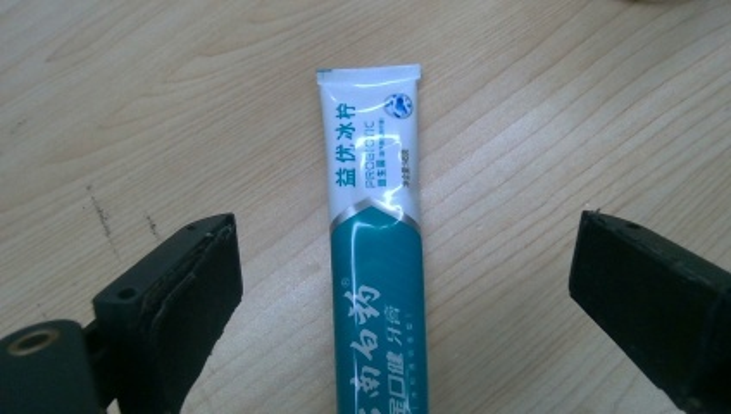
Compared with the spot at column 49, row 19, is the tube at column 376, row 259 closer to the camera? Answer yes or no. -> Yes
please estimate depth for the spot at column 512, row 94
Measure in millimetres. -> 165
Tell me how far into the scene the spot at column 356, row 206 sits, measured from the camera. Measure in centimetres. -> 14.3
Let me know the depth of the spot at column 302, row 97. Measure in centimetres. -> 17.8
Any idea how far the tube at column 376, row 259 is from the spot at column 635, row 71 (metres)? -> 0.139
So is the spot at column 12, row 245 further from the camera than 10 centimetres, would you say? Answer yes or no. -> Yes
